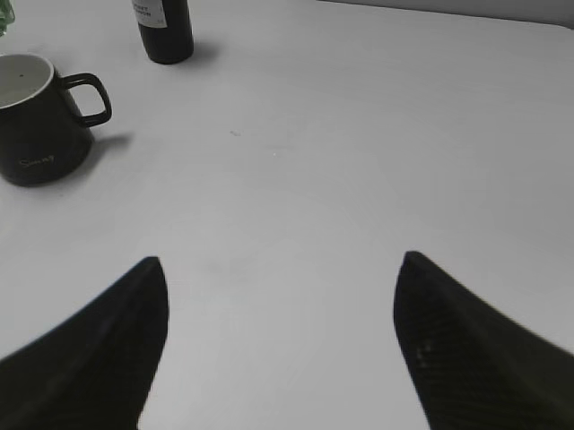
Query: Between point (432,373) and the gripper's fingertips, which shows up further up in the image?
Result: the gripper's fingertips
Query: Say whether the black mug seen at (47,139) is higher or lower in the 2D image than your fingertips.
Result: higher
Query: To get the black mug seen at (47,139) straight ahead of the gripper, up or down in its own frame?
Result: down
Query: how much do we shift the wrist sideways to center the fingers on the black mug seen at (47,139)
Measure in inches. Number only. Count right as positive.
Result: -7.7
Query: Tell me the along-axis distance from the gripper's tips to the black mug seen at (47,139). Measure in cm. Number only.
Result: 26.9
